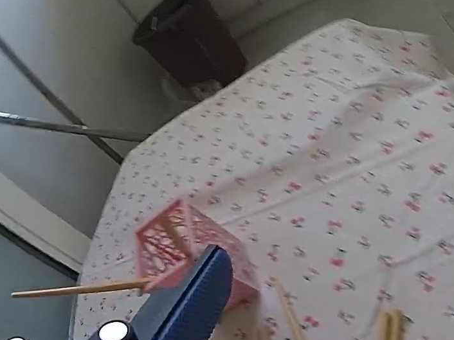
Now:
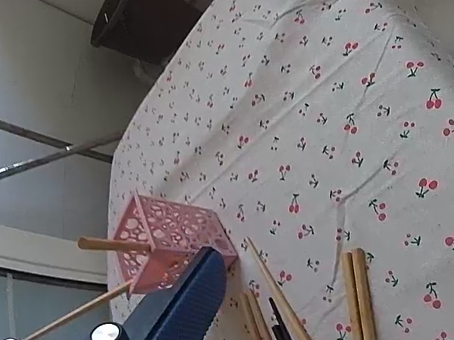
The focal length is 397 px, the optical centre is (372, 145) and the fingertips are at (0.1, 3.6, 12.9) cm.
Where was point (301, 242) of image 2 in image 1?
[337, 294]
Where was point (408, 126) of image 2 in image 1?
out of view
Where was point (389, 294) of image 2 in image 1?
out of view
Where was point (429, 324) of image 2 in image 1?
out of view
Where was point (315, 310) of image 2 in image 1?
out of view
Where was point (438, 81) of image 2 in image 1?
out of view
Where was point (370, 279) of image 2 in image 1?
out of view
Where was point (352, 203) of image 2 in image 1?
[400, 270]
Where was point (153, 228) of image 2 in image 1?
[199, 239]
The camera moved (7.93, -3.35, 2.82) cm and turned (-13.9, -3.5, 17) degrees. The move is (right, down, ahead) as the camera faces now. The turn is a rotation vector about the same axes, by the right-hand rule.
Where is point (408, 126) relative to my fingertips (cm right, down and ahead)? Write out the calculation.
Match in image 1: out of view, so can't triangulate
Depth by eye: about 30.4 cm
Right of the camera = (x - centre x) * depth / focal length = (408 - 372) * 30.4 / 397 = 2.8 cm
Down from the camera = (y - centre y) * depth / focal length = (126 - 145) * 30.4 / 397 = -1.5 cm
From the fingertips = (right, down, depth) - fingertips = (2.8, -1.5, 30.4) - (0.1, 3.6, 12.9) = (2.7, -5.1, 17.5) cm
Would the fingertips close on that exact spot? no
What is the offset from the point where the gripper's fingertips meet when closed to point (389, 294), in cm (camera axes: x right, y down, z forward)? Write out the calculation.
Match in image 1: out of view, so can't triangulate
Depth by eye: about 27.5 cm
Right of the camera: about 1.2 cm
Down from the camera: about 10.8 cm
From the fingertips = (right, down, depth) - fingertips = (1.2, 10.8, 27.5) - (0.1, 3.6, 12.9) = (1.1, 7.2, 14.6) cm
Would the fingertips close on that exact spot? no
